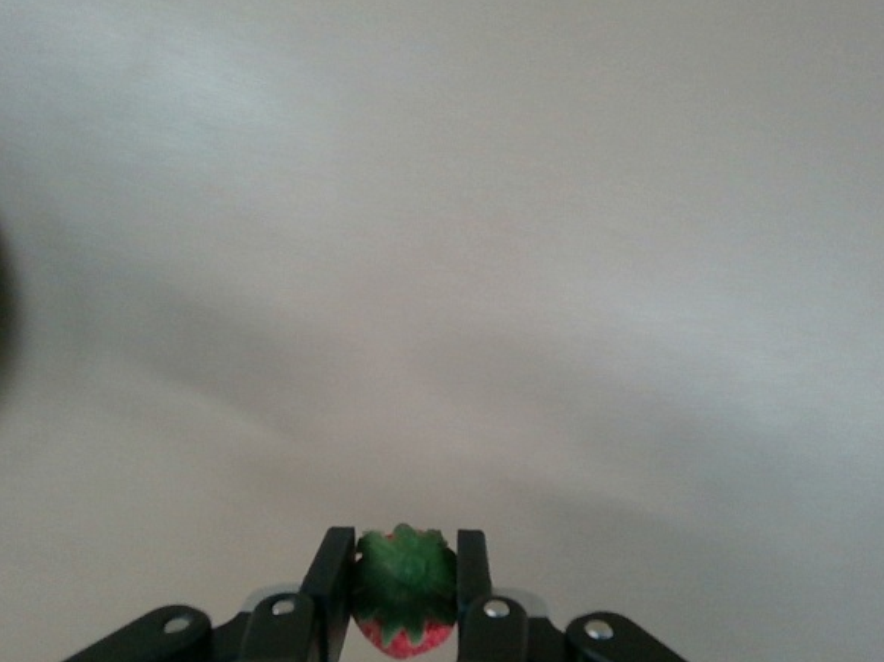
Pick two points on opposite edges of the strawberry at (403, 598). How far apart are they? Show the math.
True size ≈ 3.3 cm
Opposite edges: (403, 524), (403, 658)
Size in pixels = 658 − 524 = 134 px
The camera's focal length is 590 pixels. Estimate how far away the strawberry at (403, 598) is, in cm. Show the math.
Depth = focal length × true size / size in pixels = 590 × 3.3 / 134 = 14.5 cm
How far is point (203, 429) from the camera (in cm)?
29.4
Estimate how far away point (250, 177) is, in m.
0.272
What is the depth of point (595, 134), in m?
0.271
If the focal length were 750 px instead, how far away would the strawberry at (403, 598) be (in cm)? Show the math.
Depth = focal length × true size / size in pixels = 750 × 3.3 / 134 = 18.5 cm
